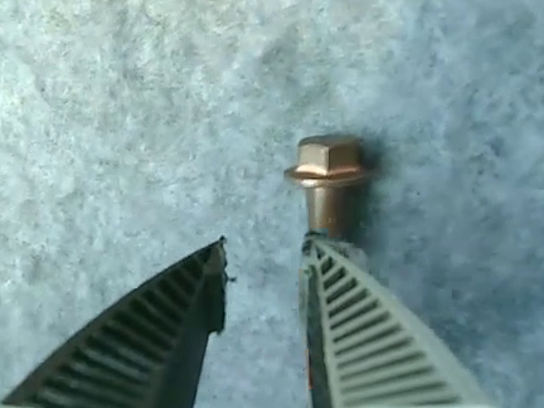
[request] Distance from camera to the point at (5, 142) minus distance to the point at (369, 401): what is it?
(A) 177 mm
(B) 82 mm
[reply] (B) 82 mm
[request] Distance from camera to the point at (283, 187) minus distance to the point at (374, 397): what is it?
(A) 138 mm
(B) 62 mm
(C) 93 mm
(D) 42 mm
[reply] (B) 62 mm
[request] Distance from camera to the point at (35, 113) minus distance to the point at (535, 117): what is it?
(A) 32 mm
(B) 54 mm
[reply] (A) 32 mm
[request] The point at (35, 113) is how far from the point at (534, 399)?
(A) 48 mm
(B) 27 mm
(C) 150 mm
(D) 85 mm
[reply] (C) 150 mm
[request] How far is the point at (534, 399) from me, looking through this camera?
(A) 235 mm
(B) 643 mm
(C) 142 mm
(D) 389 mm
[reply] (C) 142 mm
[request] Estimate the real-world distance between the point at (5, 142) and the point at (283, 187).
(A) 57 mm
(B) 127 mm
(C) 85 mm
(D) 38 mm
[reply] (C) 85 mm
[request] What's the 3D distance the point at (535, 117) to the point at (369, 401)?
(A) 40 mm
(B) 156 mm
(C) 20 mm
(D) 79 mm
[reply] (D) 79 mm
